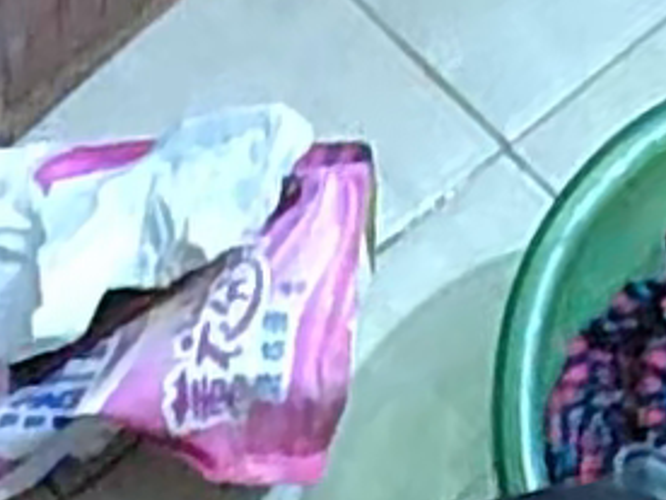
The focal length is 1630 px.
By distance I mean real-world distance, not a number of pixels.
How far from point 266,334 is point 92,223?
108 millimetres

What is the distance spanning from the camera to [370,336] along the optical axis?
833 mm

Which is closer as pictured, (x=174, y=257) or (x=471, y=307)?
(x=174, y=257)

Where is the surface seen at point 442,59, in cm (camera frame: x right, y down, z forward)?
(5.7, -10.1, 87.3)

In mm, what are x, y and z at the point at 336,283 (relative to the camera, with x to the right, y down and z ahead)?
(1, 15, 725)

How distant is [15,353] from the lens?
0.760 metres

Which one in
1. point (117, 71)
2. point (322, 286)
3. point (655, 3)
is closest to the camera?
point (322, 286)

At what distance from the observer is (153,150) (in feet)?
2.599

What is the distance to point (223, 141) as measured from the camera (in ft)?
2.545

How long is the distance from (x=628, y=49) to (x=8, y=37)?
35.0 cm

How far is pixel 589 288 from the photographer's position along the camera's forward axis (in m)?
0.779

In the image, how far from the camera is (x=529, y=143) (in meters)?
0.886

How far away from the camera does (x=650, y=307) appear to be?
791 mm

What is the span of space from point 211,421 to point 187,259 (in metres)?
0.084

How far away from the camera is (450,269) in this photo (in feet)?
2.795

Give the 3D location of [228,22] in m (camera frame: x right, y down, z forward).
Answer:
(-0.055, -0.119, 0.852)

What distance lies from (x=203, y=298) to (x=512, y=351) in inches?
5.37

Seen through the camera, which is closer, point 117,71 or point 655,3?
point 117,71

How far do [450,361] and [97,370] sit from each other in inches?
7.97

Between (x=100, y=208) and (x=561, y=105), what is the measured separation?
10.88 inches

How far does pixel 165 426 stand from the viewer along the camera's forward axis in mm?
690

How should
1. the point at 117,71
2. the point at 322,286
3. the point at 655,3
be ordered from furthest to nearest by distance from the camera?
the point at 655,3 → the point at 117,71 → the point at 322,286
